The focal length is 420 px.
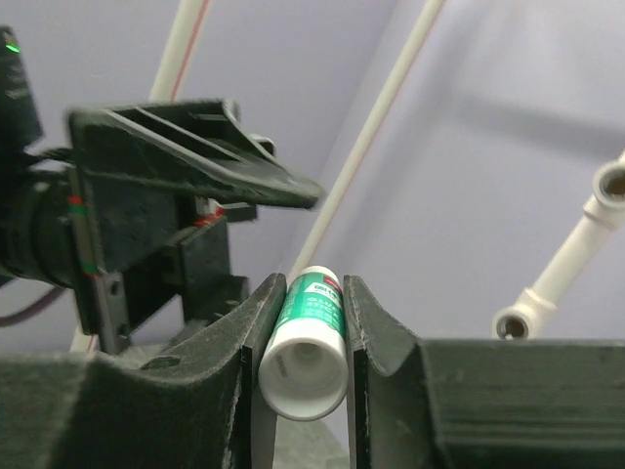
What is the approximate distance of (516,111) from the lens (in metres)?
0.622

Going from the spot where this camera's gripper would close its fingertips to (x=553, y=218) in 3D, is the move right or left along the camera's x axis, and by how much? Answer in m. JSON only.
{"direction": "right", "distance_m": 0.337}

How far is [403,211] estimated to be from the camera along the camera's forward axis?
752 millimetres

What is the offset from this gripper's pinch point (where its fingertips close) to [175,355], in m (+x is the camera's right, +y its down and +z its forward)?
(-0.028, 0.005, -0.068)

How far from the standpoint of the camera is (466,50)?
0.686 metres

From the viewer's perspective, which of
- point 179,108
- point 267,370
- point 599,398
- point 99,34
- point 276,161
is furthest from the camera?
point 99,34

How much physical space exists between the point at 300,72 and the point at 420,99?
0.217m

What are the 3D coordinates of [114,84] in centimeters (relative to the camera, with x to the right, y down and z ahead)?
(-26.3, -19.9, 57.2)

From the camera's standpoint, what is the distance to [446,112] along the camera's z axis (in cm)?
70.4

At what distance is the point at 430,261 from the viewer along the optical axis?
27.81 inches

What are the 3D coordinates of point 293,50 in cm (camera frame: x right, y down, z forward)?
(-3.2, -30.9, 71.1)

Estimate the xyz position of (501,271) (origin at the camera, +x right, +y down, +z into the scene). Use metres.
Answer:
(0.284, 0.055, 0.621)

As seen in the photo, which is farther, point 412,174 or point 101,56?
point 412,174

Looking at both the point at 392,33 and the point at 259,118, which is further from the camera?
the point at 392,33

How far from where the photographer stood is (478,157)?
66.1 cm

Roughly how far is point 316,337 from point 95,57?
580mm

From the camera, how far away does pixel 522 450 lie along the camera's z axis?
0.093ft

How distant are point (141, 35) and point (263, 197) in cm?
53.8

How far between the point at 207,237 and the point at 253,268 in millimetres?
712

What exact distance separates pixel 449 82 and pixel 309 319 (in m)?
0.699

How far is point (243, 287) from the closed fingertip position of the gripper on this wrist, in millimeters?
112

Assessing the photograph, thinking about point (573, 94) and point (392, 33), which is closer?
point (573, 94)

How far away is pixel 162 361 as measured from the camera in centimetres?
7.7

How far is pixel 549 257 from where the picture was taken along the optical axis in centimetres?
57.5

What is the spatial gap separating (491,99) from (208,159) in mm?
630

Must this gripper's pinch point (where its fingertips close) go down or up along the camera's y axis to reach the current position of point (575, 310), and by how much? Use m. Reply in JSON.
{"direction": "down", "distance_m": 0.084}

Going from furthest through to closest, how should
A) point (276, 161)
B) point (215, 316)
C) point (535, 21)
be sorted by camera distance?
point (535, 21) > point (215, 316) > point (276, 161)
